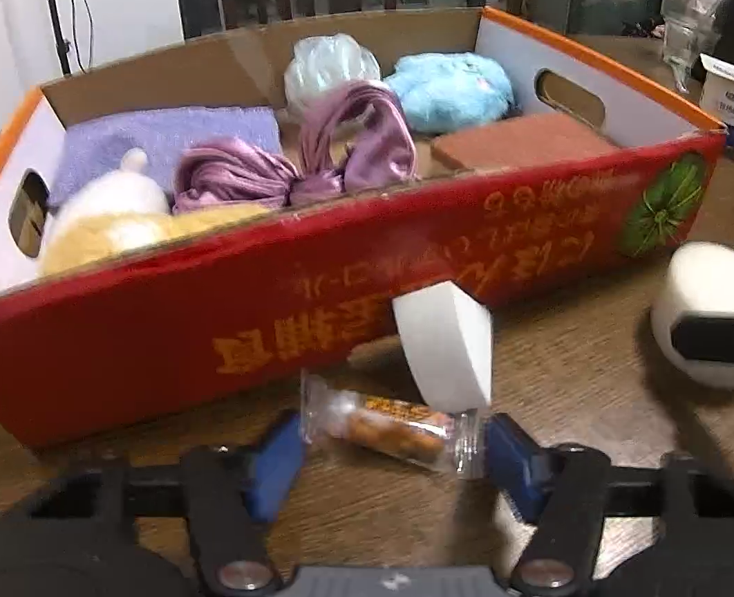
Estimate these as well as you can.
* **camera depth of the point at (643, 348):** 19 centimeters
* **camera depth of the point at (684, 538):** 6 centimeters
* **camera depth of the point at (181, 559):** 13 centimeters
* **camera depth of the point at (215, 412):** 18 centimeters
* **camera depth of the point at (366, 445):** 15 centimeters
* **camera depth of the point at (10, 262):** 17 centimeters
